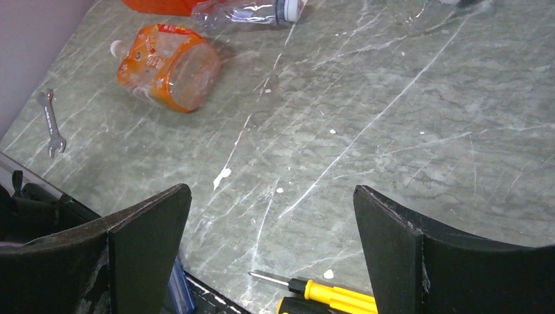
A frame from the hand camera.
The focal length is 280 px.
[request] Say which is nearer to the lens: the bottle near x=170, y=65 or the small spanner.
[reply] bottle
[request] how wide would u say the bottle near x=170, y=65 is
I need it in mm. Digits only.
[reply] 120
